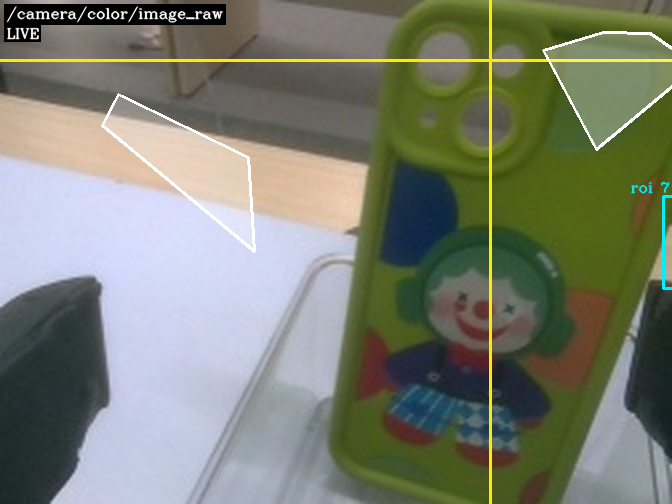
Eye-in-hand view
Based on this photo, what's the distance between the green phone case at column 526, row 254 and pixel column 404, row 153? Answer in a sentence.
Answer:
The distance is about 4.3 cm.
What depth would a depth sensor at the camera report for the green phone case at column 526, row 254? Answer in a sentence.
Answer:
Its depth is about 15.8 cm.
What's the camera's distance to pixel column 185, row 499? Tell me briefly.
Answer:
Estimated at 20.1 cm.
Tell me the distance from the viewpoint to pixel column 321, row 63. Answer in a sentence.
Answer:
That's 198.4 cm.
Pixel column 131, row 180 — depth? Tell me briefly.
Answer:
About 37.0 cm.
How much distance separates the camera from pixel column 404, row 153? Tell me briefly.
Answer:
15.4 cm.
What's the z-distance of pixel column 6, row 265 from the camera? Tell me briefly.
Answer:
28.3 cm, roughly.
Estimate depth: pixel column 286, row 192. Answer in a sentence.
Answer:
It's about 36.6 cm away.
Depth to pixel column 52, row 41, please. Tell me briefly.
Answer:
Looks like 202.2 cm.
